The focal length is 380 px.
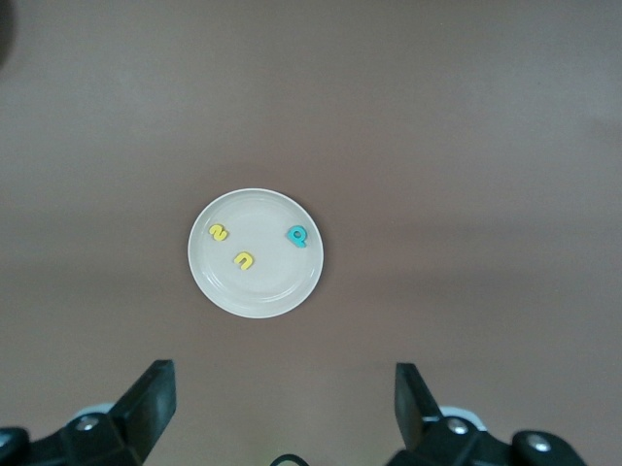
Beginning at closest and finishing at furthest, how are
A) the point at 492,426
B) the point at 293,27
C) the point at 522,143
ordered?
the point at 293,27 → the point at 522,143 → the point at 492,426

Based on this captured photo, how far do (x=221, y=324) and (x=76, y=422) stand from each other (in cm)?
51.7

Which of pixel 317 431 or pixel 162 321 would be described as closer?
pixel 162 321

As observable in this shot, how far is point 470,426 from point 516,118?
0.539 m

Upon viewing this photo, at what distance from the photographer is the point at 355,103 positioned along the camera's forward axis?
1.728ft

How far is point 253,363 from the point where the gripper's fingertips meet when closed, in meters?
0.492

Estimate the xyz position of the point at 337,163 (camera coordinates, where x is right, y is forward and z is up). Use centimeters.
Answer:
(3.5, 54.6, 10.3)

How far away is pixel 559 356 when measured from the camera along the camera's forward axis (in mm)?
617

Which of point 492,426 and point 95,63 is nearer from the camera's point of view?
point 95,63

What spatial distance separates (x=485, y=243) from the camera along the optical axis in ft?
1.881

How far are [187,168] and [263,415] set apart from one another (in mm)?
432

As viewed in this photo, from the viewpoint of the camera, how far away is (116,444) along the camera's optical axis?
101 mm

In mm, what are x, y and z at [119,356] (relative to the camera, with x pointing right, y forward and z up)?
(-324, 621, -204)

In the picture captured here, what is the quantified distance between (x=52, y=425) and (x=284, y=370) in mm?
423

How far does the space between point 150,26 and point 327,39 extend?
240 mm

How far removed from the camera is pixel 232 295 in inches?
23.00

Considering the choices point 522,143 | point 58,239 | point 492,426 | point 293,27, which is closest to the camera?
point 293,27

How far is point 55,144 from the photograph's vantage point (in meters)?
0.540

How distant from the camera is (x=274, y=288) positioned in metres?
0.586

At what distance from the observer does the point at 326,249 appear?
1.889ft

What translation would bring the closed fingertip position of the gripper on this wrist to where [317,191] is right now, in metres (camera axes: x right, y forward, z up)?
(0.016, 0.392, 0.123)

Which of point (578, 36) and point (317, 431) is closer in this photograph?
point (578, 36)

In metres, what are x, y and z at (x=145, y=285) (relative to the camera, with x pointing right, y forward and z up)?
(-0.265, 0.591, -0.081)

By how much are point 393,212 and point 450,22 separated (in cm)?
26.8

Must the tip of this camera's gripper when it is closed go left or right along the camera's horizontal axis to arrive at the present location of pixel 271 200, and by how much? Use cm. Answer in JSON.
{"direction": "left", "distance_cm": 5.0}

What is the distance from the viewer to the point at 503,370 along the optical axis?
0.623 meters

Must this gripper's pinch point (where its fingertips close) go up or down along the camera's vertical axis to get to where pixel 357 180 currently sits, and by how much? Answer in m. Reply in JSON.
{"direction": "up", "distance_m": 0.140}
